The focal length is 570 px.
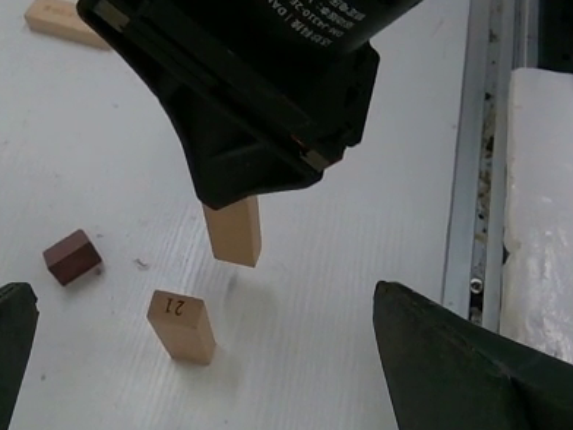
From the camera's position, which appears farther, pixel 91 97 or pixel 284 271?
pixel 91 97

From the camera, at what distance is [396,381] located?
133 millimetres

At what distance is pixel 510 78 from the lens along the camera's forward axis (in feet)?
1.416

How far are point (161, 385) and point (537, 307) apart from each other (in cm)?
22.2

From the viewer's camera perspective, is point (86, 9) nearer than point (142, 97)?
Yes

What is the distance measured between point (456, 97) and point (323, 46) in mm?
278

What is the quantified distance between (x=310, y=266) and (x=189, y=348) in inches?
3.76

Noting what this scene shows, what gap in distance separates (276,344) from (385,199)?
0.390 feet

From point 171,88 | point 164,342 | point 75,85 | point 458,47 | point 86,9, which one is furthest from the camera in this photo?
point 458,47

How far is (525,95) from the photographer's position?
422 millimetres

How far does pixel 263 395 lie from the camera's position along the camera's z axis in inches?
12.45

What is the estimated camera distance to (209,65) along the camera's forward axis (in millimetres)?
170

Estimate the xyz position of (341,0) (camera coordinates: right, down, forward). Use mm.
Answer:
(14, -56, 153)

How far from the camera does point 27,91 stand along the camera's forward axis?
16.15 inches

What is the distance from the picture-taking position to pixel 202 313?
10.42 inches

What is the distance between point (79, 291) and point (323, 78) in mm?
227

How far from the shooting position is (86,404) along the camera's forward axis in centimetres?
30.9

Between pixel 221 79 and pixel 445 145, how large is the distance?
256 mm

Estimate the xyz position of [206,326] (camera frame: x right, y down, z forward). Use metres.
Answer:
(-0.041, 0.057, 0.287)

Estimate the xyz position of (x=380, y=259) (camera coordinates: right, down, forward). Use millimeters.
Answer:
(57, 28, 359)

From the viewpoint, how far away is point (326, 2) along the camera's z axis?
0.154 meters

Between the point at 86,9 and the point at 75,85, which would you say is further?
the point at 75,85

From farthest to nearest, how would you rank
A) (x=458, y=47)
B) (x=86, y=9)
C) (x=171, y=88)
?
(x=458, y=47) > (x=171, y=88) > (x=86, y=9)
